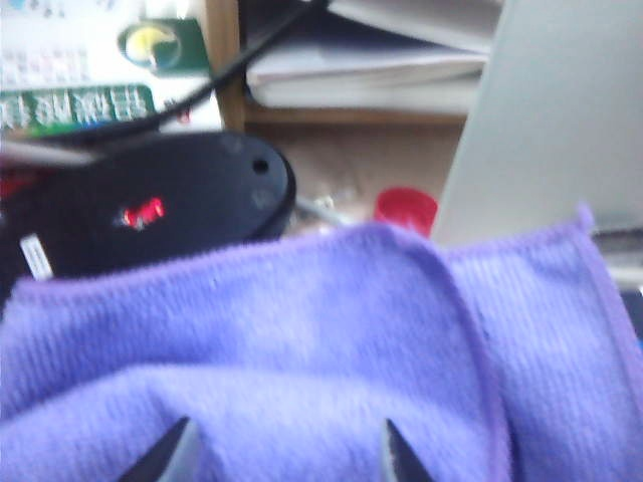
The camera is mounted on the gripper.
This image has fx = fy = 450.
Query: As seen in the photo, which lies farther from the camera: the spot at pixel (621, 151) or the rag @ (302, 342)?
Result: spot at pixel (621, 151)
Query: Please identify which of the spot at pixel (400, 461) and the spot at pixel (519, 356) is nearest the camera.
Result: spot at pixel (400, 461)
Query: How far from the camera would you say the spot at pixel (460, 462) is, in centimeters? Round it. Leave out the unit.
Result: 11
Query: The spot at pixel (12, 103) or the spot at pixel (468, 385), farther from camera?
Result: spot at pixel (12, 103)
